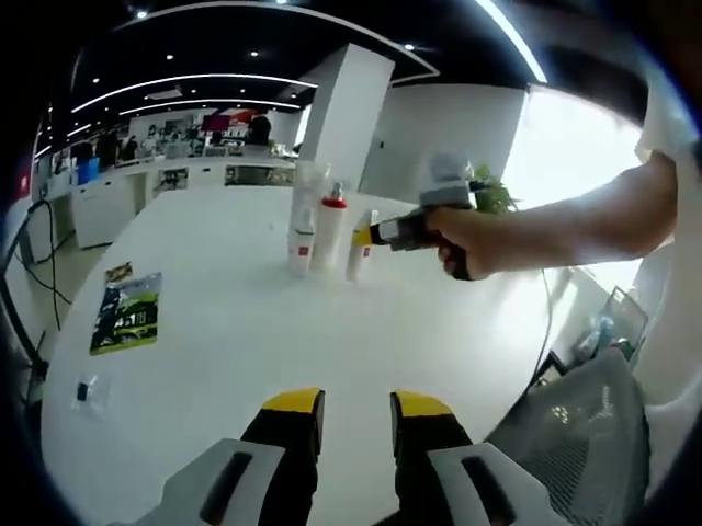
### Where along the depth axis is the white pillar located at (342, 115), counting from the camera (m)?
About 2.158 m

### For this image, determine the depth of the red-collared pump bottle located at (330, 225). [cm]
About 37.7 cm

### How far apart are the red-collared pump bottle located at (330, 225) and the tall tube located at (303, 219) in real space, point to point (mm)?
About 57 mm

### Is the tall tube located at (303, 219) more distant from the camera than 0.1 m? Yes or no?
Yes

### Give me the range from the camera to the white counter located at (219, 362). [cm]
About 20.8 cm

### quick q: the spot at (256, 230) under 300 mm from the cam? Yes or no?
No

